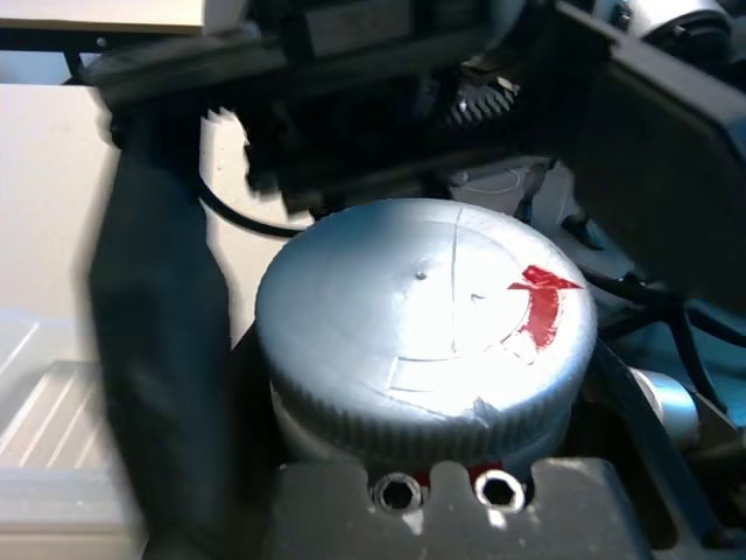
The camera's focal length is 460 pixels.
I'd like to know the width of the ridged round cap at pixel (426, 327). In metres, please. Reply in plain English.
The breadth of the ridged round cap at pixel (426, 327) is about 0.060 m.
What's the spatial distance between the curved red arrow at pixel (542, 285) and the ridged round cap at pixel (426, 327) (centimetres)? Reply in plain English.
The direct distance between the curved red arrow at pixel (542, 285) and the ridged round cap at pixel (426, 327) works out to 2.5 cm.
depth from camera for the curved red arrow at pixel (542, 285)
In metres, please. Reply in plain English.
The estimated depth of the curved red arrow at pixel (542, 285) from the camera is 0.087 m.
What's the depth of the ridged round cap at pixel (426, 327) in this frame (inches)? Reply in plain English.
Looking through the camera, the ridged round cap at pixel (426, 327) is about 3.2 in away.
